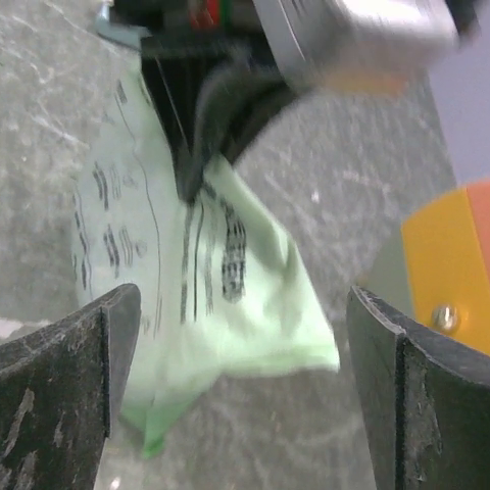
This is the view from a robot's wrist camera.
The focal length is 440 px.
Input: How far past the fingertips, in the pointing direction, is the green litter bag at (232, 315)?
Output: about 15 millimeters
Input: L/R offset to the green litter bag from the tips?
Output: 6 millimeters to the left
